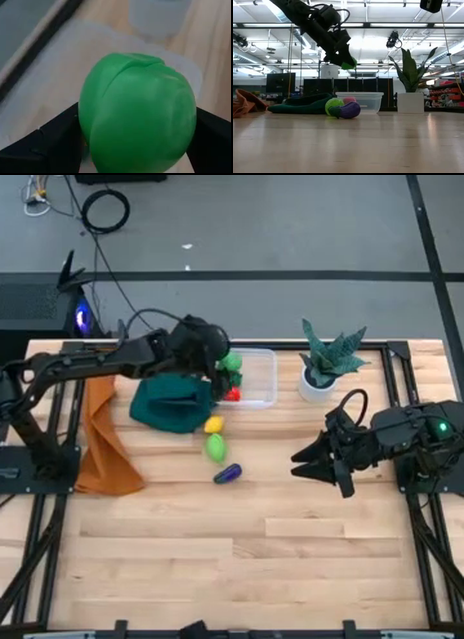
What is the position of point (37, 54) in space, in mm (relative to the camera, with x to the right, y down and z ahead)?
(-113, -46, 306)

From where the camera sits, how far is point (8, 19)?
155.3cm

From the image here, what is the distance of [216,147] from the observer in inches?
2.90

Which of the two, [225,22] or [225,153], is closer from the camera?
[225,153]

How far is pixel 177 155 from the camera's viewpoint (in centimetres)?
7.5

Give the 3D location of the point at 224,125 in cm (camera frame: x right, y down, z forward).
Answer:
(3.9, 1.4, 7.7)

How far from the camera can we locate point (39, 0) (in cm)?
167.5

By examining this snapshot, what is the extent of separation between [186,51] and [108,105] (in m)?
0.286

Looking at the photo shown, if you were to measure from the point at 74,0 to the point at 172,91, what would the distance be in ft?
1.070

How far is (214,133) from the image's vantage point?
0.075 meters

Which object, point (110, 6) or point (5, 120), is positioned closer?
point (5, 120)

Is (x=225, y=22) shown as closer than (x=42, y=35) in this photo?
No

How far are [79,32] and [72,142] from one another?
0.273m

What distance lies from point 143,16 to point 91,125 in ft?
0.856

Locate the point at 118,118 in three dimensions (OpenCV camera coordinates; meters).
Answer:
(0.001, 0.010, 0.069)

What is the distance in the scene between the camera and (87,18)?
0.342 m

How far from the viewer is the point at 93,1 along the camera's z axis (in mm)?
362

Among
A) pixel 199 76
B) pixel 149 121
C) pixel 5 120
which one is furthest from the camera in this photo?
pixel 199 76

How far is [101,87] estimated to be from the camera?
2.94 inches

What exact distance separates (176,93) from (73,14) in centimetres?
30.9

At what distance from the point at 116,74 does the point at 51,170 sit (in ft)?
0.117

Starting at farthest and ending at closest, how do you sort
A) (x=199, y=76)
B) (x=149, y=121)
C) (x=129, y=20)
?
(x=129, y=20), (x=199, y=76), (x=149, y=121)

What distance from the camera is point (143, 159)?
70 mm
